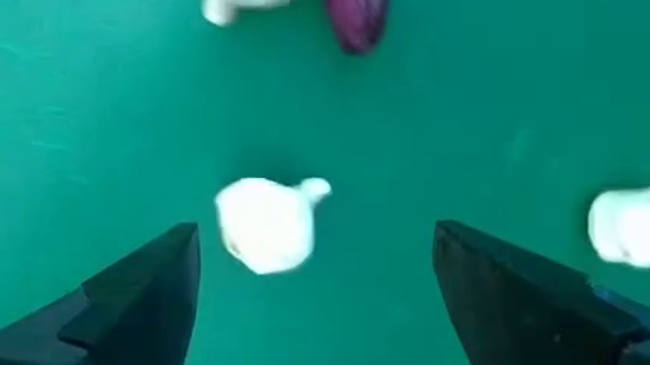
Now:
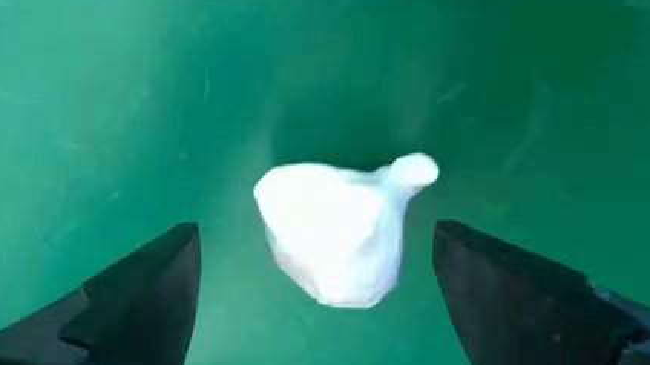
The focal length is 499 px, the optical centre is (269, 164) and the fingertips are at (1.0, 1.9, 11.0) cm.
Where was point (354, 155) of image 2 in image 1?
[275, 178]
